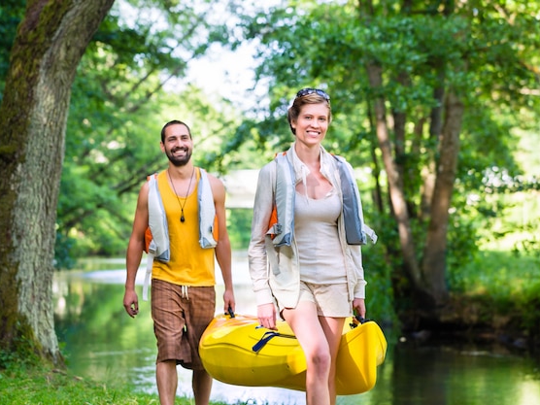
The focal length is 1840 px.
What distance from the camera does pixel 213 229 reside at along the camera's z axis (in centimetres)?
1181

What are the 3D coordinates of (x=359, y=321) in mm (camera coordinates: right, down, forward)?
(510, 678, 10435)

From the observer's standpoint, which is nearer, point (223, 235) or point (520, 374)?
point (223, 235)

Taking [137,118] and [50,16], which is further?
[137,118]

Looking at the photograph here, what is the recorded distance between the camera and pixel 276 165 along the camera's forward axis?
995 cm

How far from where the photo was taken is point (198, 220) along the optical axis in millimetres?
11783

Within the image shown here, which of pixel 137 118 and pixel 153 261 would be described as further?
pixel 137 118

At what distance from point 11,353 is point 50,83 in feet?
8.73

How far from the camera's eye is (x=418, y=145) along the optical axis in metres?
39.7

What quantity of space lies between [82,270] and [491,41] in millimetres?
45165

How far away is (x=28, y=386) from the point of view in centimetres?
1565

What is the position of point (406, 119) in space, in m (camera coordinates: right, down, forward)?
(3.15, -1.90, 42.36)

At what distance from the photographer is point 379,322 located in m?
38.4

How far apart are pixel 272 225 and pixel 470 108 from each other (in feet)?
106

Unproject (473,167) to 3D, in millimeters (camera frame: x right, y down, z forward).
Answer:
(4206, -723, 37983)

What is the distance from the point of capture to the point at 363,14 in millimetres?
36149

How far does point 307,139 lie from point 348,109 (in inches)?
1137

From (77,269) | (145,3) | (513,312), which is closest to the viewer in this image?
(513,312)

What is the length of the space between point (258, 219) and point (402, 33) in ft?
72.7

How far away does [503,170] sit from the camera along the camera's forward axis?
122ft

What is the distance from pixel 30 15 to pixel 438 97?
2161 cm

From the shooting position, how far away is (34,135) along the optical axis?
17838 mm

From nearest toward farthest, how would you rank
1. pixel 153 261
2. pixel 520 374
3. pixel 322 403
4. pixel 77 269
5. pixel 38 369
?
pixel 322 403 < pixel 153 261 < pixel 38 369 < pixel 520 374 < pixel 77 269
